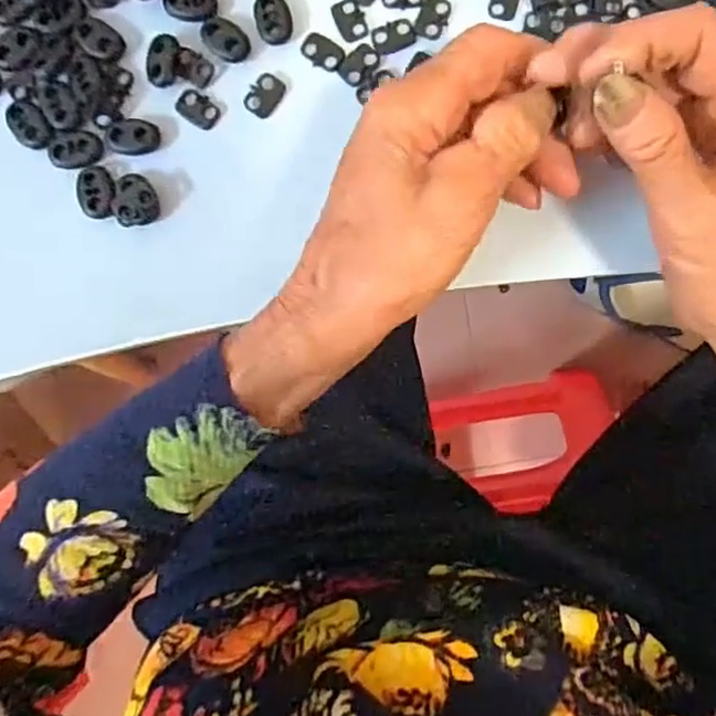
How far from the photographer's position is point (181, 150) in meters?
0.307

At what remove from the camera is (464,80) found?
22.9 centimetres

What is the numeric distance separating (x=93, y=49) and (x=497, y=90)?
0.178 metres

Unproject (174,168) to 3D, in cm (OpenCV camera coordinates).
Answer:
(-7.6, -8.3, 31.0)

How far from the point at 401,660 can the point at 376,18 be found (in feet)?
0.929

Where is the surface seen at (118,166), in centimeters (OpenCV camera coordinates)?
(-9.9, -8.3, 31.1)

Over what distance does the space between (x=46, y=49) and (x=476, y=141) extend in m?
0.202

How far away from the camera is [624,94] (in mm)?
204

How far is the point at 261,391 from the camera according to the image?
251 millimetres

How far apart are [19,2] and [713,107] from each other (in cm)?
28.6

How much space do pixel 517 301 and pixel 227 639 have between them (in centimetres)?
67.5

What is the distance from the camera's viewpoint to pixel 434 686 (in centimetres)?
31.6

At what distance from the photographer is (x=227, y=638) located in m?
0.395

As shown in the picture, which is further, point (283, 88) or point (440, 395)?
point (440, 395)

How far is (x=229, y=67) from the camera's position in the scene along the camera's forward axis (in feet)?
0.989

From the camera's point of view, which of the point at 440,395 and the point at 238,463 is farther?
the point at 440,395

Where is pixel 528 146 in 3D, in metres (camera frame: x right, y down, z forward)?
(0.058, -0.071, 0.220)

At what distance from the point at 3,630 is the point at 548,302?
790 millimetres

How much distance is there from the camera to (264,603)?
404 millimetres

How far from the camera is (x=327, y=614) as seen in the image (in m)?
0.372
